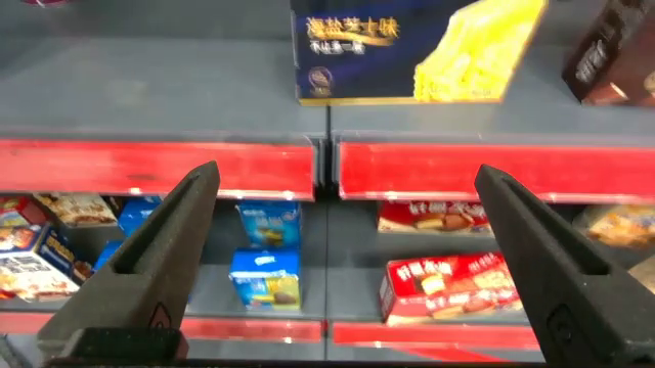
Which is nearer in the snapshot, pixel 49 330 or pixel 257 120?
pixel 49 330

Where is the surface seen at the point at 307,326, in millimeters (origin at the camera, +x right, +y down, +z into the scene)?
(-31, 249, 587)

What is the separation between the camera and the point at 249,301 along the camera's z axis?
1.853ft

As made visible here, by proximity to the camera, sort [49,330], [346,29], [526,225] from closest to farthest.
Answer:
[49,330], [526,225], [346,29]

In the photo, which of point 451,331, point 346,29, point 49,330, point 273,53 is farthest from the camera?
point 451,331

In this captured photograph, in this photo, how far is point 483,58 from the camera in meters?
0.245

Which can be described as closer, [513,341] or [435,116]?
[435,116]

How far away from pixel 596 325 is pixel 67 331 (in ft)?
0.340

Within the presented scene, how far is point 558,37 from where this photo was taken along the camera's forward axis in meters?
0.325

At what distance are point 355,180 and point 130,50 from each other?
245 mm

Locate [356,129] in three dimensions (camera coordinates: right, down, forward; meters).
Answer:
(0.023, -0.041, 0.252)

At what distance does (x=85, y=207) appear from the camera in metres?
0.664

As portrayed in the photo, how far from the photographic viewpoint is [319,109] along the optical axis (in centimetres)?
26.6

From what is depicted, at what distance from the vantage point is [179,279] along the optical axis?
88 mm

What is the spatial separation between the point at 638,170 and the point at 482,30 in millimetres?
161

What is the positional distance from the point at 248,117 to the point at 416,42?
5.26 inches

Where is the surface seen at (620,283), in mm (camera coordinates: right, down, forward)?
(67, 23, 76)

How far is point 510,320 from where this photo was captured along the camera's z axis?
572 millimetres

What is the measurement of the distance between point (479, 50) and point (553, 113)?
8.2cm

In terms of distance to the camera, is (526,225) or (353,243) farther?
(353,243)

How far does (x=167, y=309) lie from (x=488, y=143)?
0.241 m

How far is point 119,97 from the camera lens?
27.2 cm

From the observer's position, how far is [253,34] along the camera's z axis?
0.325 m
